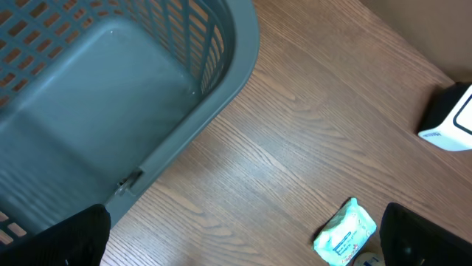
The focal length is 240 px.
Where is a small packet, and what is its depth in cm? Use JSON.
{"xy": [349, 228], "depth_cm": 45.1}
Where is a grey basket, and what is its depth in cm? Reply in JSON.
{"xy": [125, 69], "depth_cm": 44.0}
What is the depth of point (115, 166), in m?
0.429
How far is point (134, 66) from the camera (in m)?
0.442
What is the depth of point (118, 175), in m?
0.429
